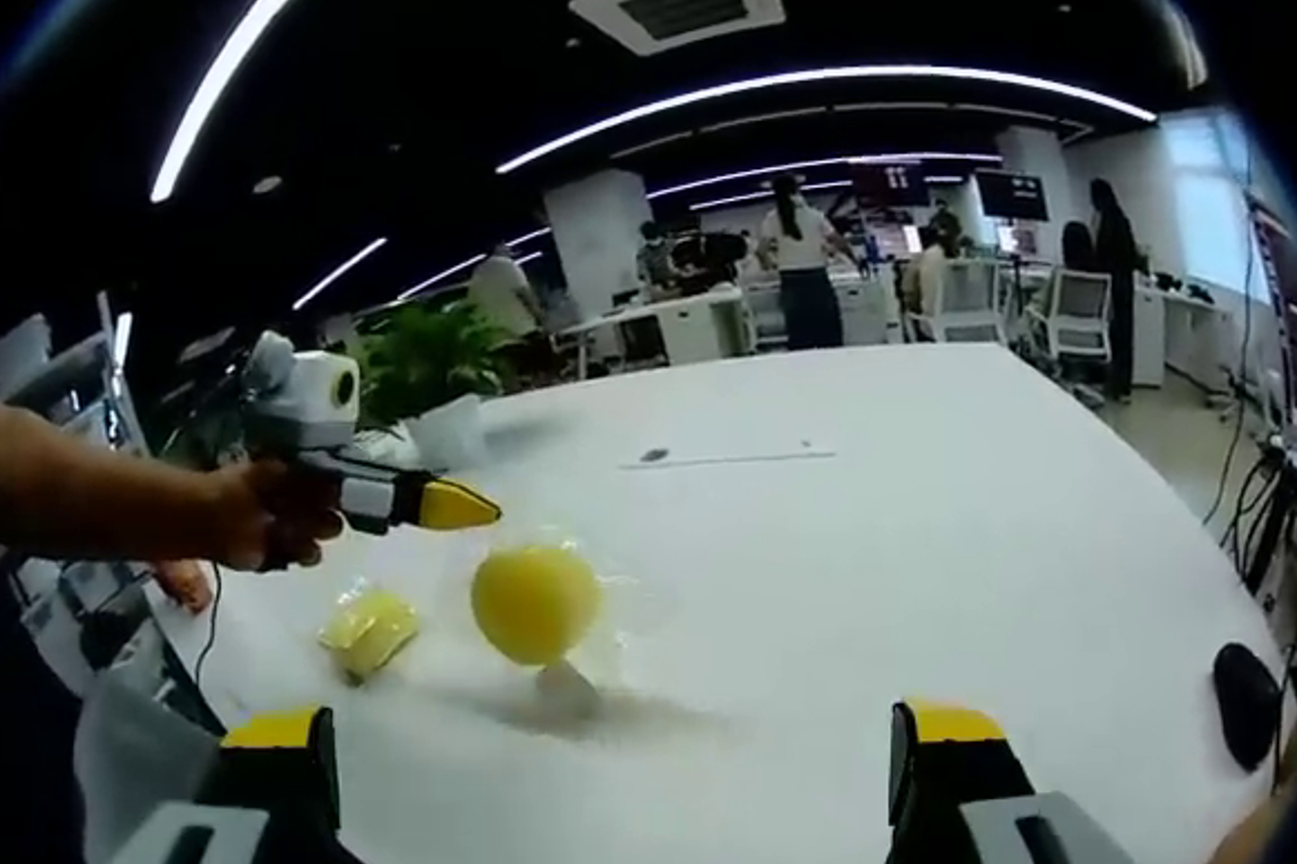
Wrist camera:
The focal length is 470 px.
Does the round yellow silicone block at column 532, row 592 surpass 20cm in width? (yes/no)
No.

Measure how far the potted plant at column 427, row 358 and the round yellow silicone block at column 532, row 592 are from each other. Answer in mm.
665

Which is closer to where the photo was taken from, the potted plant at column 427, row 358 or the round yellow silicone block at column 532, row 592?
round yellow silicone block

